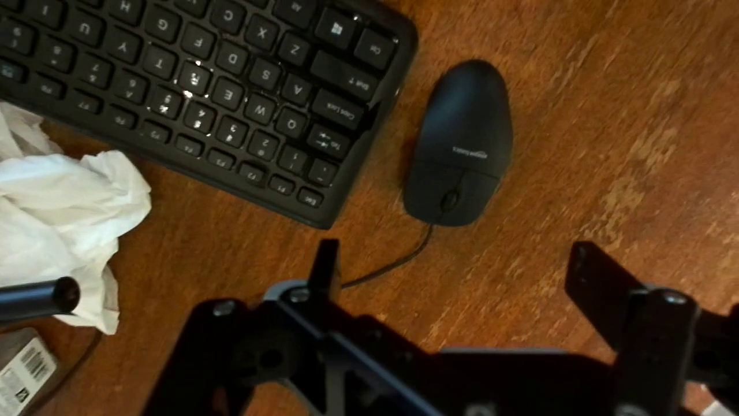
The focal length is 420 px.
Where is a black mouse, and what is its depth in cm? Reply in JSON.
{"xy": [461, 144], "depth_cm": 24.9}
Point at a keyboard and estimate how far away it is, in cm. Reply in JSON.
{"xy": [231, 86], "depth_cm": 23.5}
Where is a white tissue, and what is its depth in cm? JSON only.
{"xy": [63, 214], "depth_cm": 26.0}
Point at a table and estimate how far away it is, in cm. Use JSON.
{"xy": [663, 103], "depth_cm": 28.4}
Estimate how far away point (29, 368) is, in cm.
29.4
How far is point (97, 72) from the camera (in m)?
0.225
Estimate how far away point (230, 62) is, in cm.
23.1
